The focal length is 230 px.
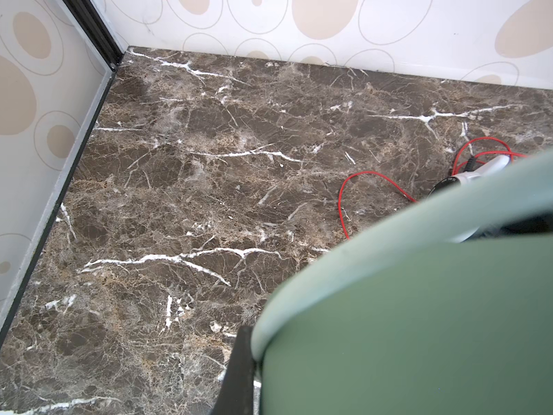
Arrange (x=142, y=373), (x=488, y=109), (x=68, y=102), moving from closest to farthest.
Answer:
(x=142, y=373) < (x=68, y=102) < (x=488, y=109)

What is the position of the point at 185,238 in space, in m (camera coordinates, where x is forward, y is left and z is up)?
(0.356, 0.145, -0.046)

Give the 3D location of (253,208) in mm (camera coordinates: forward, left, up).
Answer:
(377, 39, -2)

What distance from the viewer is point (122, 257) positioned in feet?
1.12

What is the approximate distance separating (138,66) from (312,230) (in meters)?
0.46

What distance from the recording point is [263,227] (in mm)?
368

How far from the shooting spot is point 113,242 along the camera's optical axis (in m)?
0.35

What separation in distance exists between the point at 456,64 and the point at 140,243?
2.072ft

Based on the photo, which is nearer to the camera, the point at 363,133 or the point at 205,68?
the point at 363,133

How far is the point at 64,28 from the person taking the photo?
0.40 metres

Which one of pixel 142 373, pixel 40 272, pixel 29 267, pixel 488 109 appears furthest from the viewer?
pixel 488 109

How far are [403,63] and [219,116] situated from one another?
1.189ft

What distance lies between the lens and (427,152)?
42.2cm

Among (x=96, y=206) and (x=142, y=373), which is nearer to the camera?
(x=142, y=373)

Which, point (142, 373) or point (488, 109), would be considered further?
point (488, 109)

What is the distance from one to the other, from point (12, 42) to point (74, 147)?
17.1cm

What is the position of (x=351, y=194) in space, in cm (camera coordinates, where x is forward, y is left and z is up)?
(39.2, -12.1, 2.0)

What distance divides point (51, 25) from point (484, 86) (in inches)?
31.10

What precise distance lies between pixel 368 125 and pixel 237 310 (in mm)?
369

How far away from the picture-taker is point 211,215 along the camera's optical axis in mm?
370

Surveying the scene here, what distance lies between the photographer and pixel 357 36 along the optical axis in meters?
0.43

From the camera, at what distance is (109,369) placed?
0.30 m

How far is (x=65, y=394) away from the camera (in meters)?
0.29
